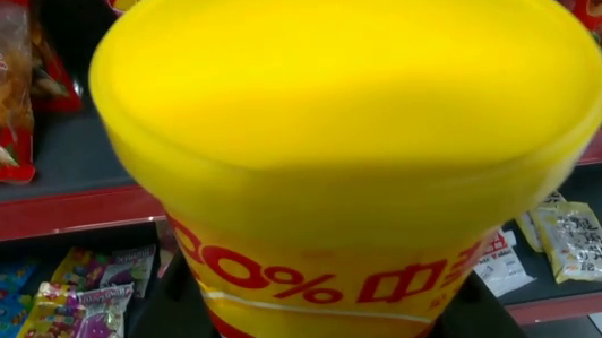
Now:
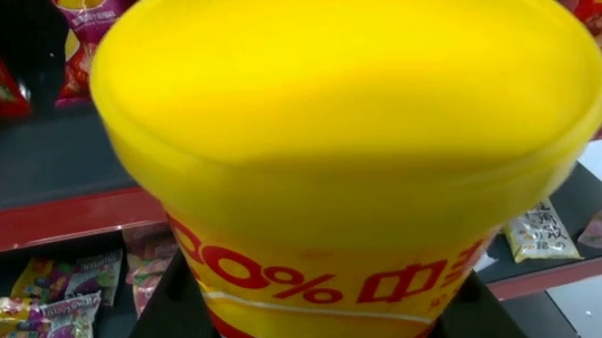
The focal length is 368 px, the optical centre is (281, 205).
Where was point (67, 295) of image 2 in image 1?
[102, 284]
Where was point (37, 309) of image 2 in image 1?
[74, 295]
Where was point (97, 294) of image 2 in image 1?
[130, 285]
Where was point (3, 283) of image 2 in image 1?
[45, 269]
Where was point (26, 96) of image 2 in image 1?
[79, 92]
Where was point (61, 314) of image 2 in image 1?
[96, 302]
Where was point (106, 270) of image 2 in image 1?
[140, 264]
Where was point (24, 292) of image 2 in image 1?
[63, 278]
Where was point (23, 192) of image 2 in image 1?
[71, 180]
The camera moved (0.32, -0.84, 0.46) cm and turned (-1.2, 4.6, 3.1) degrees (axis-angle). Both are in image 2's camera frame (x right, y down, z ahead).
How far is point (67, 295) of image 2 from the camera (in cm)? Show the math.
Same point in image 1: (102, 284)
Lens distortion: small
Corrected for the turn = (102, 284) rotated by (1.2, -4.6, -3.1) degrees = (69, 290)
Shift in y = 290 − 295 = -5 px, too small to triangulate
Estimated depth ≈ 69.6 cm
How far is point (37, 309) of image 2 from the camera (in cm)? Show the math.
Same point in image 1: (74, 295)
Lens distortion: small
Corrected for the turn = (74, 295) rotated by (1.2, -4.6, -3.1) degrees = (40, 304)
Shift in y = 304 − 309 = -5 px, too small to triangulate
Estimated depth ≈ 69.8 cm
